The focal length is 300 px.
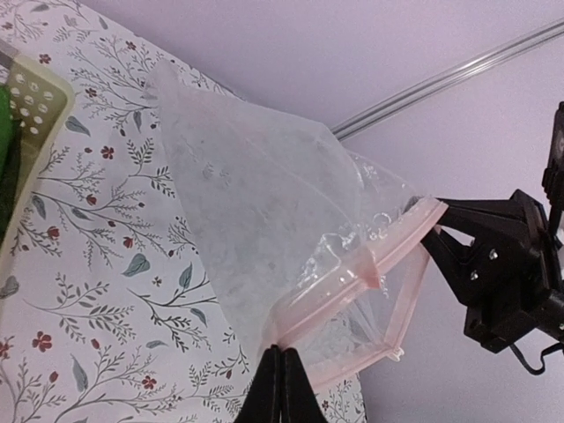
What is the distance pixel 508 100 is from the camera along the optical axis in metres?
0.516

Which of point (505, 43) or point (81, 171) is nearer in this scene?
point (81, 171)

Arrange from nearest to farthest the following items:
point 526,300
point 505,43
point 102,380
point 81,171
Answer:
point 526,300 < point 102,380 < point 81,171 < point 505,43

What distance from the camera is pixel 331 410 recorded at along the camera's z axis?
0.421 m

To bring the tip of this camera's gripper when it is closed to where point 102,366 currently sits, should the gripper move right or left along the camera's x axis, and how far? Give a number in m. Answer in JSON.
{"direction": "left", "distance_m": 0.151}

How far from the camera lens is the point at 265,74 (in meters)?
0.542

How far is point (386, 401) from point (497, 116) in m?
0.680

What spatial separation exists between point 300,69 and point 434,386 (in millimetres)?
706

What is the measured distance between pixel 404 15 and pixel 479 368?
70.0 cm

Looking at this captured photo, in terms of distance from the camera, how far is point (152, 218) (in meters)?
0.307

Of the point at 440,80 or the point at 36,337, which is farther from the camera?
the point at 440,80

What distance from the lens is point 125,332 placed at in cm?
23.3

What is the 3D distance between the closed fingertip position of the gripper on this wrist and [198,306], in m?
0.243

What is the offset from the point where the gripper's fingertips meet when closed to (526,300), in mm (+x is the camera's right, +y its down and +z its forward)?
(137, 0, 28)

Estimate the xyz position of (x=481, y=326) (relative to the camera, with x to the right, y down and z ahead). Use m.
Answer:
(0.121, 0.071, 0.143)

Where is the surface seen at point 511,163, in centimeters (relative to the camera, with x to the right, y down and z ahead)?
(48.7, -9.2, 49.7)

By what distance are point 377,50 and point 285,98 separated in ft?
0.717

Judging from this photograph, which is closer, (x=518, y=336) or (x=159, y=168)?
(x=518, y=336)

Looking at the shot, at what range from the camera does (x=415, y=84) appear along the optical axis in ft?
2.051

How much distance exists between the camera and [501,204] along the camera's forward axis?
0.158 m

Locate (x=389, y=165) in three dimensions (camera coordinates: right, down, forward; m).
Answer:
(0.258, -0.099, 0.672)

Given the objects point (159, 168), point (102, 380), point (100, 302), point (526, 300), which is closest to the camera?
point (526, 300)

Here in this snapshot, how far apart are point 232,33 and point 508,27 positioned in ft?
1.994

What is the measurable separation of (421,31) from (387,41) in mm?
78

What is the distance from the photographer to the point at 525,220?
0.474 feet

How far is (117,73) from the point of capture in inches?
12.83

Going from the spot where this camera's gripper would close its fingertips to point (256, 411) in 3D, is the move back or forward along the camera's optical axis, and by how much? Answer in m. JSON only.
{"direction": "back", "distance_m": 0.035}
